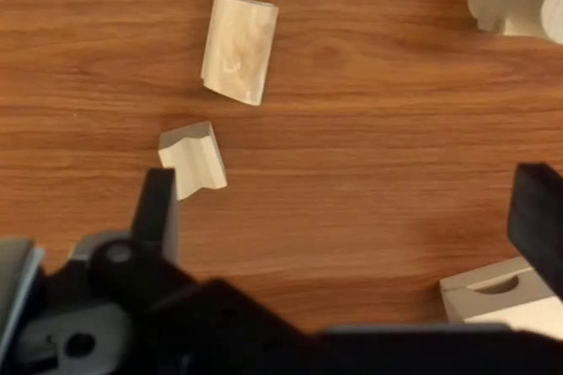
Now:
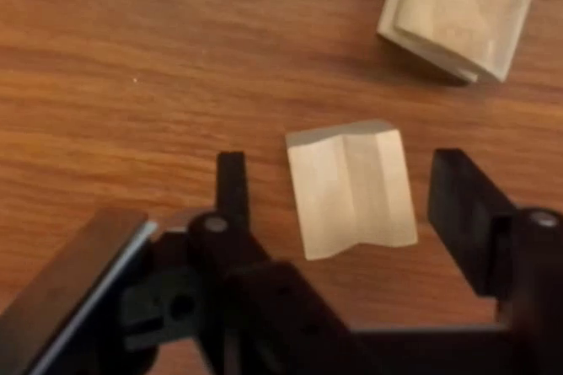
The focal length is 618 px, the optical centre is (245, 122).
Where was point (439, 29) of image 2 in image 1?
[222, 87]
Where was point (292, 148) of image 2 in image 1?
[161, 149]
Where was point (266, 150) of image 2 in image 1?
[150, 143]
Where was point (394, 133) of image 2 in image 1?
[211, 131]
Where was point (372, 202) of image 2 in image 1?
[202, 170]
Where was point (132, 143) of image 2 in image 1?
[78, 147]
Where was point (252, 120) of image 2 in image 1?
[141, 128]
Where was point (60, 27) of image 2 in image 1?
[27, 91]
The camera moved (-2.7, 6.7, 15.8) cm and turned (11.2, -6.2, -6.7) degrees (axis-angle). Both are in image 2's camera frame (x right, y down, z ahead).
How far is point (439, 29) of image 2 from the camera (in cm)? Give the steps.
Same point in image 1: (222, 87)
Lens distortion: small
With the camera's turn undone = (222, 87) rotated by (-11.2, 6.2, 6.7) degrees = (286, 210)
Shift in y = 210 - 29 = 181 px
Pixels from centre = 210 - 122 = 88 px
Depth = (focal length * move down - pixels from centre * move ahead) / shift = (618 * 6.7 - 88 * 15.8) / 181 = (4140.6 - 1390.4) / 181 = 2750.2 / 181 = 15.2 cm
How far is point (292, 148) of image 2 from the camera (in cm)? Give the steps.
Same point in image 1: (161, 149)
Lens distortion: small
With the camera's turn undone = (161, 149) rotated by (-11.2, 6.2, 6.7) degrees = (217, 265)
Shift in y = 265 - 148 = 117 px
Pixels from centre = 265 - 122 = 143 px
Depth = (focal length * move down - pixels from centre * move ahead) / shift = (618 * 6.7 - 143 * 15.8) / 117 = (4140.6 - 2259.4) / 117 = 1881.2 / 117 = 16.1 cm
